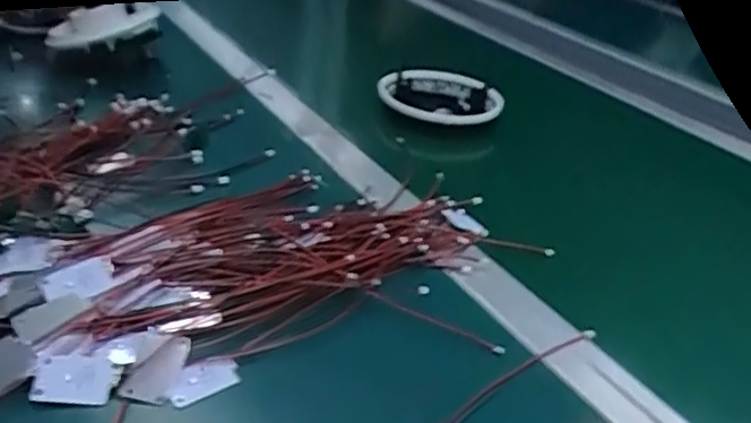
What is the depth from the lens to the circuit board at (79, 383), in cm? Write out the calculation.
Opposite edges: (35, 373), (119, 379)
Physical size across the line of sight ~ 4.4 cm
Apparent size = sqrt((119 - 35)**2 + (379 - 373)**2) = 84 px
Focal length ~ 670 px
Distance = focal length * physical size / apparent size = 670 * 4.4 / 84 = 35.1 cm
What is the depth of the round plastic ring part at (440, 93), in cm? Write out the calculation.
Opposite edges: (376, 86), (504, 108)
Physical size across the line of sight ~ 14.0 cm
Apparent size = sqrt((504 - 376)**2 + (108 - 86)**2) = 130 px
Distance = focal length * physical size / apparent size = 670 * 14.0 / 130 = 72.2 cm
